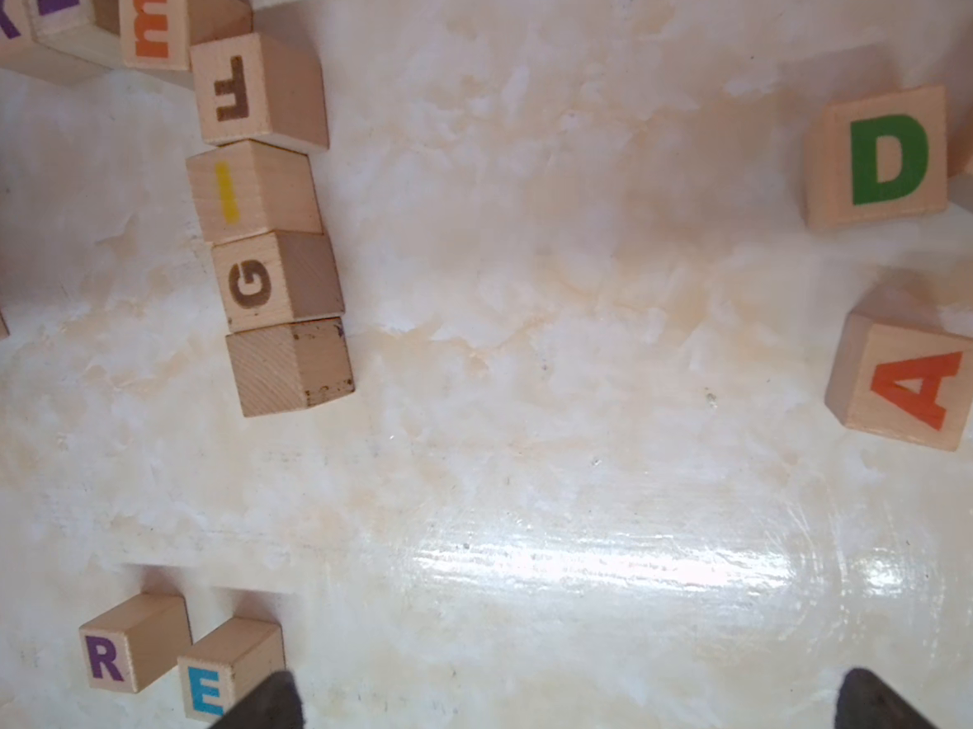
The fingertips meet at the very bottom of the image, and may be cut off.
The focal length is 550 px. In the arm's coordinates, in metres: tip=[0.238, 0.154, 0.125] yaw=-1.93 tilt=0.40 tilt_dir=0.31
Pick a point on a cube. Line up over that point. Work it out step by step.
Cube: at (876, 143)
Going straight down, the gripper lands at: (642, 490)
Error right in the picture ≈ 0.062 m
Error up in the picture ≈ 0.102 m
Picture right, in the arm's axes = (cos(yaw), sin(yaw)) = (cos(-1.93), sin(-1.93)) = (-0.352, -0.936)
Picture up, in the arm's axes = (-sin(yaw), cos(yaw)) = (0.936, -0.352)
Move = error right * picture right + error up * picture up = 0.062 * (-0.352, -0.936) + 0.102 * (0.936, -0.352) = (0.074, -0.094) m
Target = tip + move = (0.238, 0.154) + (0.074, -0.094) = (0.312, 0.060) m
Distance to move = sqrt(0.074^2 + (-0.094)^2) = 0.120 m
Already lined up (within 0.02 m)? 0.120 >= 0.02, so no
